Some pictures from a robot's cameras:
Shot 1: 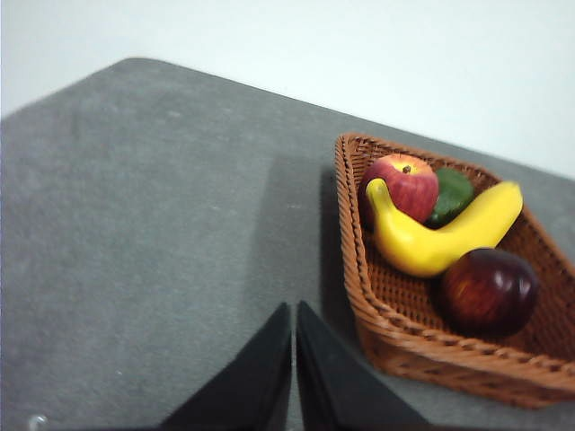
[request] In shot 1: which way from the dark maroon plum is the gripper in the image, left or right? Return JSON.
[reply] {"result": "left"}
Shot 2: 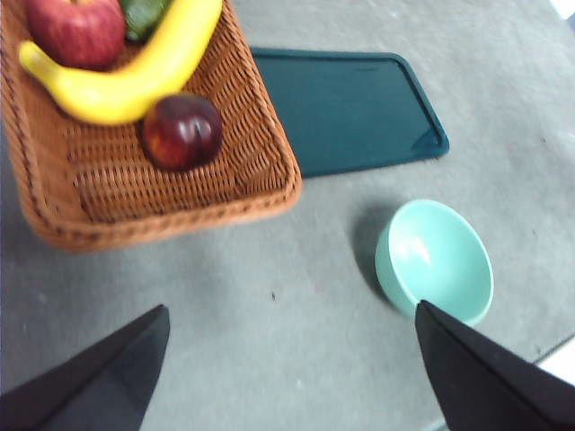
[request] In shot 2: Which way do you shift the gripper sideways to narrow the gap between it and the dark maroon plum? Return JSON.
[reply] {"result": "left"}
